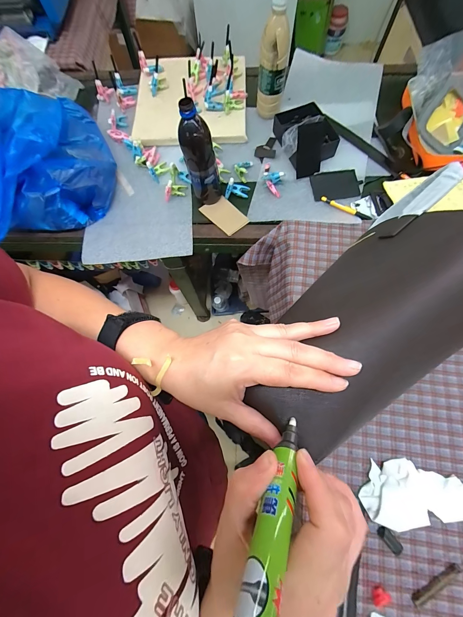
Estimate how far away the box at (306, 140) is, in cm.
64.3
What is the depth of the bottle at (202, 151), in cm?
55.6
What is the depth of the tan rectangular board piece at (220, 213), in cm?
63.1
